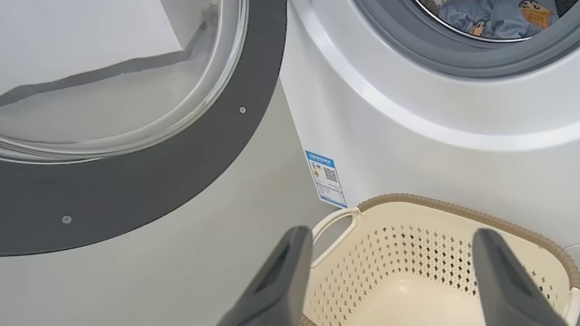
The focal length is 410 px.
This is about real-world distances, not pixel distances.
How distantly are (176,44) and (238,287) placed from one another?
0.357 metres

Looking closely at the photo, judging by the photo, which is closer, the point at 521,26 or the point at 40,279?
the point at 521,26

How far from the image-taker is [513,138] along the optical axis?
1.213ft

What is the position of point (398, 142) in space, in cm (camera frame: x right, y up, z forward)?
(13.1, 2.5, 47.8)

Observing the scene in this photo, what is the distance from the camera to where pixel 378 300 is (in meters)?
0.517

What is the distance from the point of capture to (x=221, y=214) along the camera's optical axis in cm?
78.1

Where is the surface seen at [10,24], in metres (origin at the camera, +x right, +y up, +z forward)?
(-0.209, 0.105, 0.354)

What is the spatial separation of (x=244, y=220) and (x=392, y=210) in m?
0.329

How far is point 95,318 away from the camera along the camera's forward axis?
65.2cm

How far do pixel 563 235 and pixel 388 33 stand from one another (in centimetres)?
28.5

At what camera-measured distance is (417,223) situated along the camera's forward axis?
1.592 ft

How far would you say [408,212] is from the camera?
0.486 metres

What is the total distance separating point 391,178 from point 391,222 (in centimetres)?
6.2

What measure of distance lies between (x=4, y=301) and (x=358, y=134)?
64.2 centimetres

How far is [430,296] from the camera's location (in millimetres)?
498

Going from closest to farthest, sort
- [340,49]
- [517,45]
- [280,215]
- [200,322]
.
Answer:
[517,45], [340,49], [200,322], [280,215]

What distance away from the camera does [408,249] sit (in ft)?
1.679

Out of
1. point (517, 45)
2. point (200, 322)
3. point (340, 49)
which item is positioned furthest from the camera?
point (200, 322)

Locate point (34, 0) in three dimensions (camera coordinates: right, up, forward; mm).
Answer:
(-193, 125, 356)

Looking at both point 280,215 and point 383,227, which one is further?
point 280,215

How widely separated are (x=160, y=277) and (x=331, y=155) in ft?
1.094

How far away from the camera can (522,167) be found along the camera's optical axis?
0.369 metres

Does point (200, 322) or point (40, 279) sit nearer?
point (200, 322)
